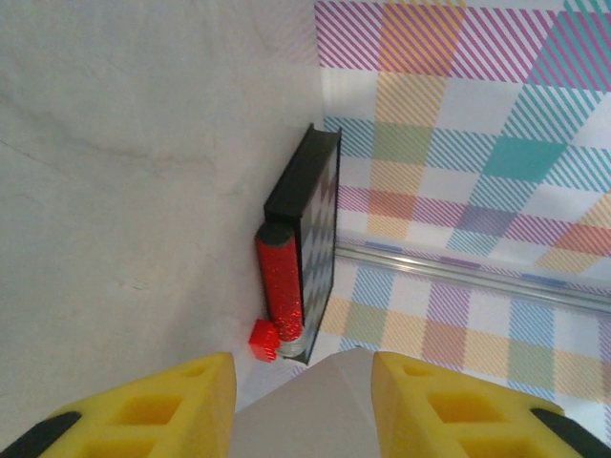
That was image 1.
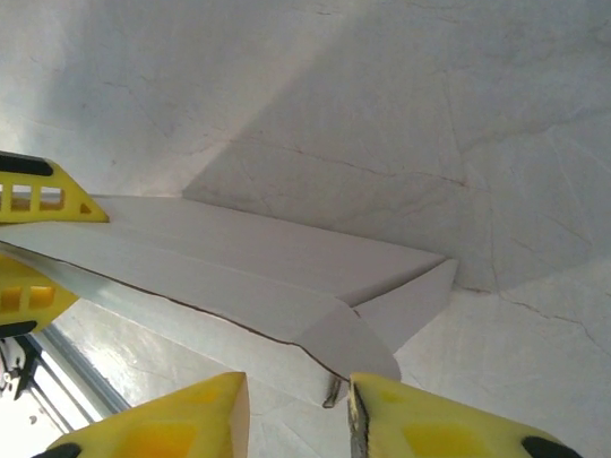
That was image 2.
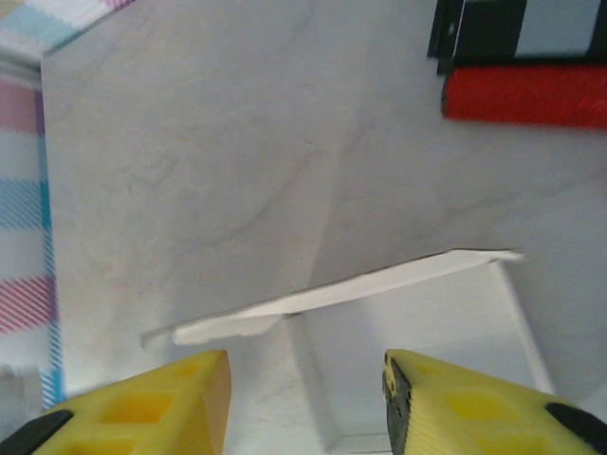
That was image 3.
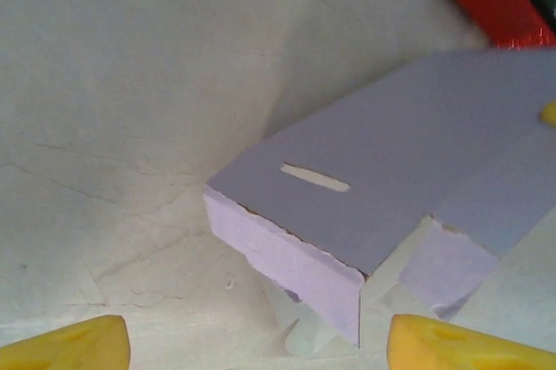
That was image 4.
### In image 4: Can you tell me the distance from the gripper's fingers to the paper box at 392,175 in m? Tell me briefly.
Estimated at 0.113 m.

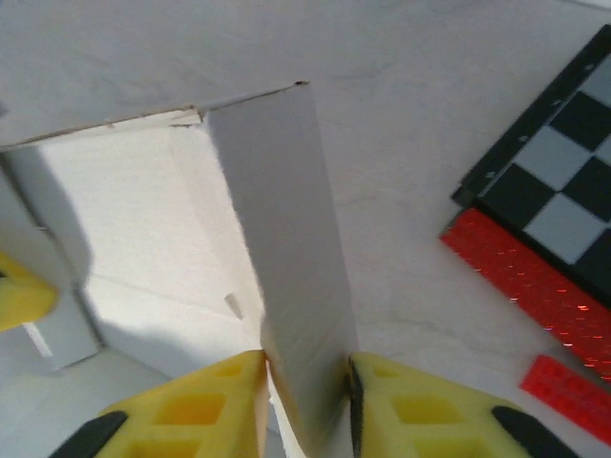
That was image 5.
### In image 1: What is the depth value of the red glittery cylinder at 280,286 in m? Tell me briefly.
The depth is 0.427 m.

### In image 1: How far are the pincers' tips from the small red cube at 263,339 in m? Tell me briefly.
I'd put it at 0.367 m.

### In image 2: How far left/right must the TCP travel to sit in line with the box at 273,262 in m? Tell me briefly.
Just about 0.008 m left.

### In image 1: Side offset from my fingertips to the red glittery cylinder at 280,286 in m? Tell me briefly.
Maybe 0.023 m left.

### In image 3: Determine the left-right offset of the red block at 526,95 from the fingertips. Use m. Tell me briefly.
About 0.152 m right.

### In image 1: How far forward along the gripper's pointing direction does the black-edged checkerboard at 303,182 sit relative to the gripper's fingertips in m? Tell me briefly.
About 0.344 m.

